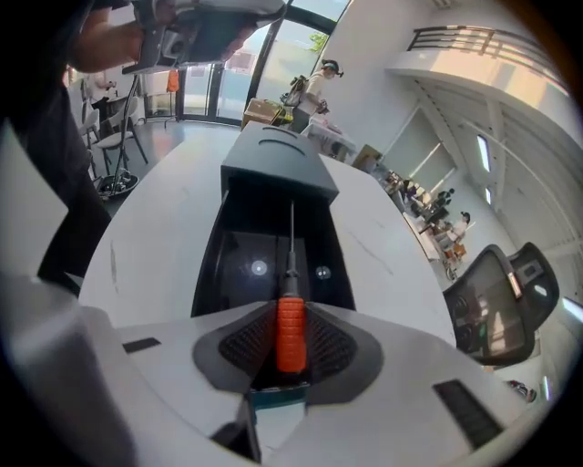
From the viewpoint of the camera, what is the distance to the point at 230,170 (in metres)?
0.139

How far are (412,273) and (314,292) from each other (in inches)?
10.90

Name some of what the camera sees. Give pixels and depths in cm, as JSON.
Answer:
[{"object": "screwdriver", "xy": [291, 330], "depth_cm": 9.0}, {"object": "open black container", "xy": [238, 261], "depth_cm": 16.8}]

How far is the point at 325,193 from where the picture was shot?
0.596 feet

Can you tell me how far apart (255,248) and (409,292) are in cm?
32.1

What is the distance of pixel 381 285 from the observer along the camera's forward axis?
21.5cm

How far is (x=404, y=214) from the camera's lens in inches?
56.31

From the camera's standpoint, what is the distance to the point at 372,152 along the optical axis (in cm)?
293.9

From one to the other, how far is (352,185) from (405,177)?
516.4cm

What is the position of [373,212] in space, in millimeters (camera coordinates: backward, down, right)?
(-352, -58, 226)

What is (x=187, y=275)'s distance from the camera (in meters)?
0.133

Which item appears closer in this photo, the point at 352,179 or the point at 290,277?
the point at 290,277

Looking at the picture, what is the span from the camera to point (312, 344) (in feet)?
0.263

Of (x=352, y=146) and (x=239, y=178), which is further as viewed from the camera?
(x=352, y=146)

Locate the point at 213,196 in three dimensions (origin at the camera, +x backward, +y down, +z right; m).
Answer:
(-0.207, -0.062, -0.134)

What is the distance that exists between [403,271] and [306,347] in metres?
0.293

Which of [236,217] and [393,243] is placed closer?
[236,217]

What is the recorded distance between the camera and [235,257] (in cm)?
16.9
